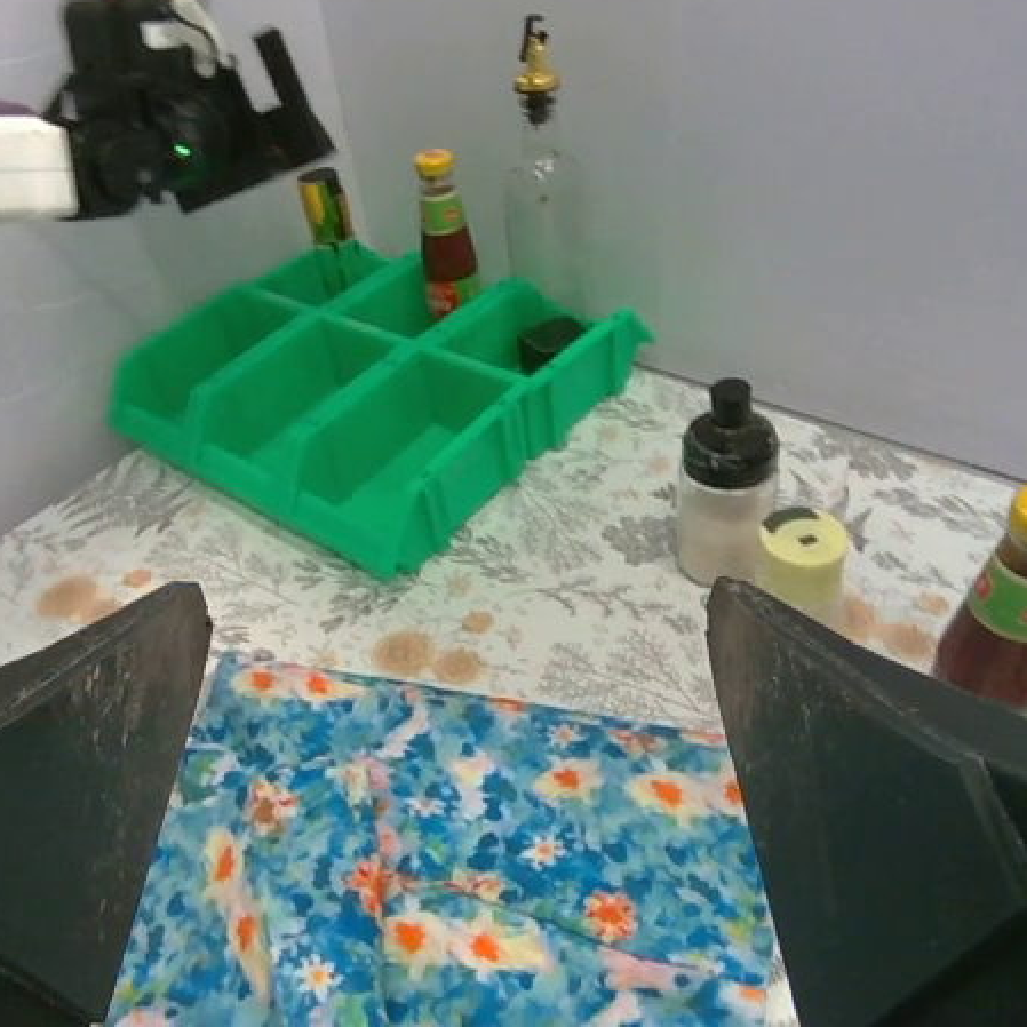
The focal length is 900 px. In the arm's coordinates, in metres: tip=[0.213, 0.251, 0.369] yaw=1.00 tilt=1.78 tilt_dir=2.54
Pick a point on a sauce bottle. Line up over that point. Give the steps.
Sauce bottle: pixel (1002, 639)
Spot straight below the gripper: below the picture
Error right in the picture ≈ 0.211 m
Error up in the picture ≈ 0.170 m
Picture right, in the arm's axes = (cos(yaw), sin(yaw)) = (cos(1.00), sin(1.00)) = (0.540, 0.841)
Picture up, in the arm's axes = (-sin(yaw), cos(yaw)) = (-0.841, 0.540)
Move = error right · picture right + error up · picture up = 0.211 · (0.540, 0.841) + 0.170 · (-0.841, 0.540) = (-0.029, 0.269) m
New position = tip + move = (0.213, 0.251) + (-0.029, 0.269) = (0.184, 0.520) m
Length of the move = √((-0.029)² + 0.269²) = 0.271 m
Lined up before the move (within 0.02 m)? 0.271 ≥ 0.02, so no
